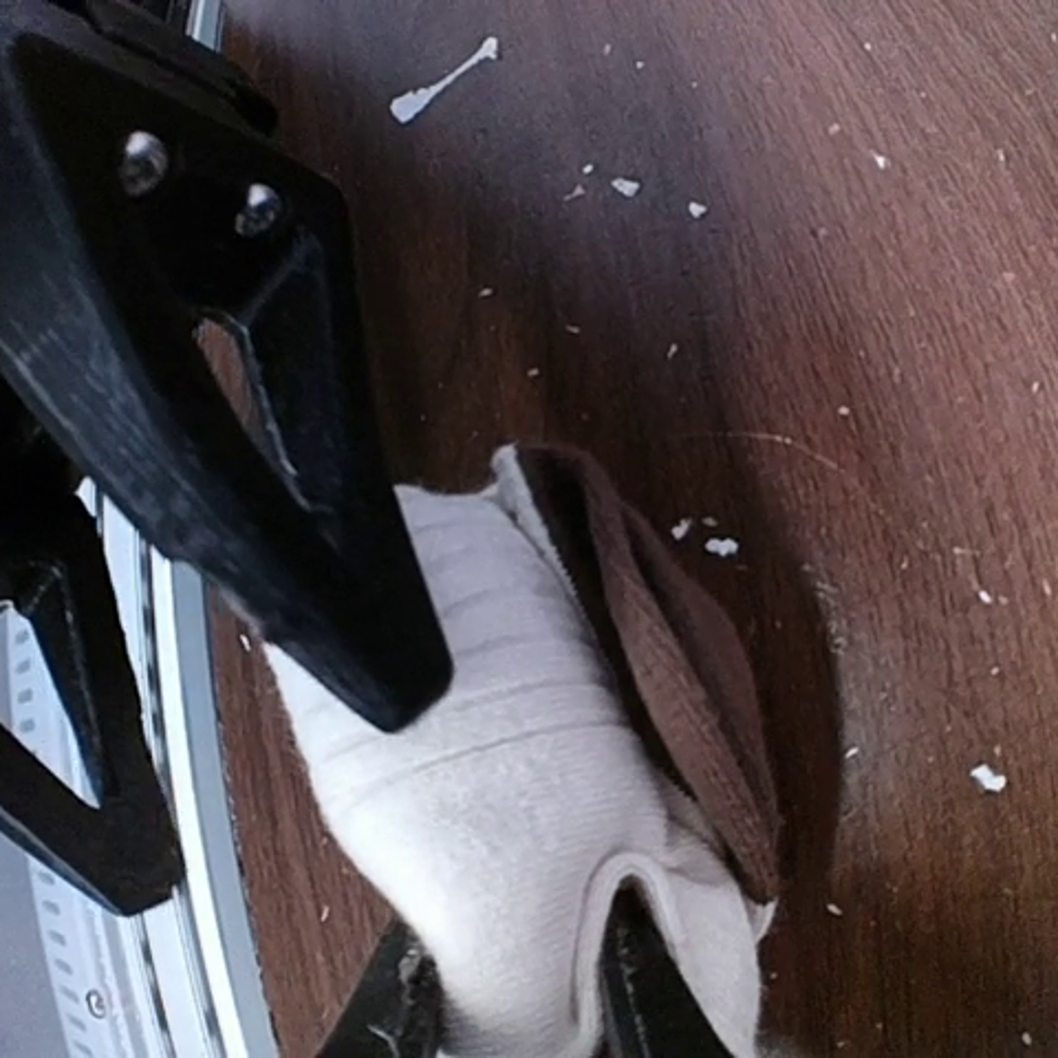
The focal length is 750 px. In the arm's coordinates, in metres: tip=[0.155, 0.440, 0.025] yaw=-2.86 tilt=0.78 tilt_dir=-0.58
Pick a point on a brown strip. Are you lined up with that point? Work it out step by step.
Brown strip: pixel (677, 684)
Going straight down, the gripper lands at: (582, 890)
Gap right in the picture ~ 0.023 m
Gap up in the picture ~ 0.034 m
Picture right, in the arm's axes = (cos(yaw), sin(yaw)) = (cos(-2.86), sin(-2.86)) = (-0.961, -0.278)
Picture up, in the arm's axes = (-sin(yaw), cos(yaw)) = (0.278, -0.961)
Move = gap right * picture right + gap up * picture up = 0.023 * (-0.961, -0.278) + 0.034 * (0.278, -0.961) = (-0.013, -0.039) m
New position = tip + move = (0.155, 0.440) + (-0.013, -0.039) = (0.142, 0.401) m
Distance to move = sqrt((-0.013)**2 + (-0.039)**2) = 0.041 m
Lined up (within 0.02 m)? 0.041 >= 0.02, so no
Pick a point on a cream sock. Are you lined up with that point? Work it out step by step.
Cream sock: pixel (479, 814)
Going straight down, the gripper lands at: (582, 890)
Gap right in the picture ~ 0.009 m, ignoring height (the point only appears left of the landing spot because of the viewpoint)
Gap up in the picture ~ 0.021 m
Picture right, in the arm's axes = (cos(yaw), sin(yaw)) = (cos(-2.86), sin(-2.86)) = (-0.961, -0.278)
Picture up, in the arm's axes = (-sin(yaw), cos(yaw)) = (0.278, -0.961)
Move = gap right * picture right + gap up * picture up = 0.009 * (-0.961, -0.278) + 0.021 * (0.278, -0.961) = (-0.003, -0.023) m
New position = tip + move = (0.155, 0.440) + (-0.003, -0.023) = (0.152, 0.417) m
Distance to move = sqrt((-0.003)**2 + (-0.023)**2) = 0.023 m
Lined up (within 0.02 m)? 0.023 >= 0.02, so no
